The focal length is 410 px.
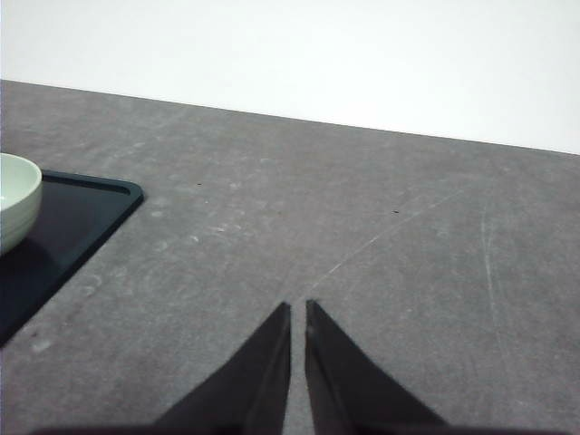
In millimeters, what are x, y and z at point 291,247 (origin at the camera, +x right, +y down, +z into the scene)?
(-6, 29, 380)

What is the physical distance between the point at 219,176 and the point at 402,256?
0.236 m

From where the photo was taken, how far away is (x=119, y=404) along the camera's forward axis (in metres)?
0.232

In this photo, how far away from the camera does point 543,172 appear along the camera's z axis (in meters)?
0.608

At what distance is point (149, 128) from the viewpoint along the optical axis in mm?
603

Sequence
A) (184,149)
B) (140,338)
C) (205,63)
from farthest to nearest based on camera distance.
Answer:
(205,63)
(184,149)
(140,338)

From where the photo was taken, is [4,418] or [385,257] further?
[385,257]

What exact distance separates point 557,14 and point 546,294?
0.467 meters

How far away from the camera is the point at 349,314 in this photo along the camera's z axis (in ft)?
1.024

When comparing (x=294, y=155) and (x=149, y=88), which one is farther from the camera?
(x=149, y=88)

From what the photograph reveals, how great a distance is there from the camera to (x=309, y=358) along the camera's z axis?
10.7 centimetres

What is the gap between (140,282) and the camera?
12.55 inches

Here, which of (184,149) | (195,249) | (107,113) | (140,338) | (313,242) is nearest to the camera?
(140,338)

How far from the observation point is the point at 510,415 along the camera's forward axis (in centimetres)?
25.1

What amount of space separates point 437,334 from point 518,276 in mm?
127

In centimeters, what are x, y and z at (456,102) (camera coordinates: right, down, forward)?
(26.0, -18.7, 67.7)

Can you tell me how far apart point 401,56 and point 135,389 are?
1.968ft

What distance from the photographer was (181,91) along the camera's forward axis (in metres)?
0.715

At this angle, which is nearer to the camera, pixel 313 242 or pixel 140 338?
pixel 140 338

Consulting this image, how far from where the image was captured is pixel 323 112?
2.323 ft

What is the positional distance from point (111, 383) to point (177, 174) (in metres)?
0.286

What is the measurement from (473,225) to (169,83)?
1.789 ft

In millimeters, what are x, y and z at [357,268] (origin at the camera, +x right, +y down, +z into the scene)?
(53, 46, 362)
